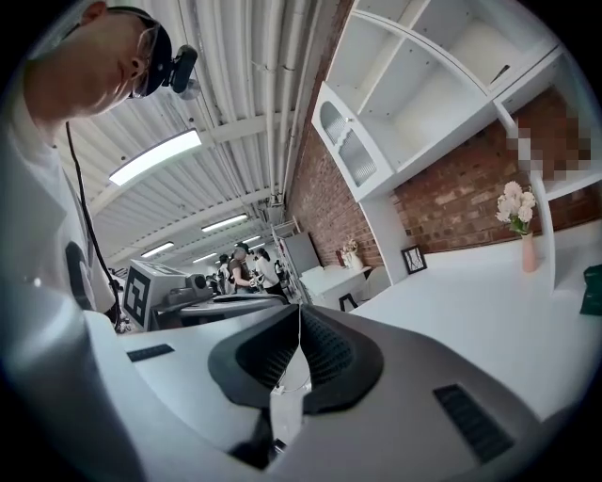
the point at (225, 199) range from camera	10 ft
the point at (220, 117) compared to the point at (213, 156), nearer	The point at (220, 117)
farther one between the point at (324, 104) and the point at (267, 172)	The point at (267, 172)
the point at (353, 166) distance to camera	2 ft
